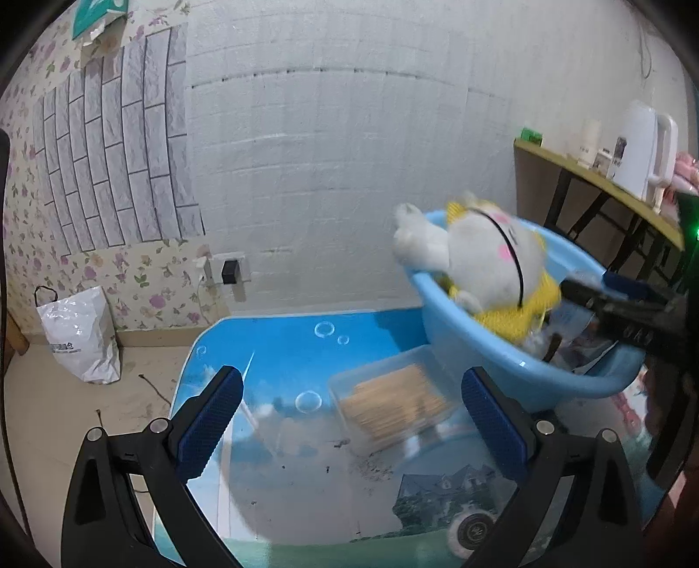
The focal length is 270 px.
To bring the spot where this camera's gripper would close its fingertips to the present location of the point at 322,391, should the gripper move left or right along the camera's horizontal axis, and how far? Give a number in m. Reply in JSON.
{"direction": "left", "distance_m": 0.024}

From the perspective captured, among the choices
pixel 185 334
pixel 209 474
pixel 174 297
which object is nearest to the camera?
pixel 209 474

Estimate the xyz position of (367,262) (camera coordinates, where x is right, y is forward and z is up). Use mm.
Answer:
(48, 804, 88)

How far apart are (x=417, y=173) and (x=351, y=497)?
2.297ft

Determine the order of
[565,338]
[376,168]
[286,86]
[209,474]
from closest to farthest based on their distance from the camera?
1. [209,474]
2. [565,338]
3. [286,86]
4. [376,168]

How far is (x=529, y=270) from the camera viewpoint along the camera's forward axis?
160 mm

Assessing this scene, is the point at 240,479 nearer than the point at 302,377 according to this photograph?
Yes

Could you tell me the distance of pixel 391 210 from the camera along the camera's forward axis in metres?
0.71

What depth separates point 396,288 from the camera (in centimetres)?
89.0

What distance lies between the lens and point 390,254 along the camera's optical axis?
2.619 ft

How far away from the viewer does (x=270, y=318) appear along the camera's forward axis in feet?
0.90

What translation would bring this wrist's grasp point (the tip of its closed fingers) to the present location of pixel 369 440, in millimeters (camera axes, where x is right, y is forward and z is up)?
(13, 42, -73)

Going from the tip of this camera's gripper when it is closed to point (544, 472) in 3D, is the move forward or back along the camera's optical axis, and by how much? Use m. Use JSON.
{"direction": "back", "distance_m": 0.088}

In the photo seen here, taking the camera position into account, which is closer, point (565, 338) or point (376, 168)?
point (565, 338)

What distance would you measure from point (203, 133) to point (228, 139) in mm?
67

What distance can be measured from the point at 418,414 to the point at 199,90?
0.71m

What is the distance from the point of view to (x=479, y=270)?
0.536 feet

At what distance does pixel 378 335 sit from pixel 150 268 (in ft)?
2.55

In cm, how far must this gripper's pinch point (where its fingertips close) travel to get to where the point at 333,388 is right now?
8.2

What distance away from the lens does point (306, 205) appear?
0.66m

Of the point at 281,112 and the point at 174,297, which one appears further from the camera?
the point at 174,297

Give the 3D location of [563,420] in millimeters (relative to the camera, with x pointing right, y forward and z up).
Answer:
(199, 170, -121)

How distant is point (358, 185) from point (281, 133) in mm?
235

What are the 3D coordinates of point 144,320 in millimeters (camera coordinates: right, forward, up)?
(-771, 778, -104)

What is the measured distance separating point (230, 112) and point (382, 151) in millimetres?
379

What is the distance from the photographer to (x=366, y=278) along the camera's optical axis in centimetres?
84.3

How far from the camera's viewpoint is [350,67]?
44.7 cm
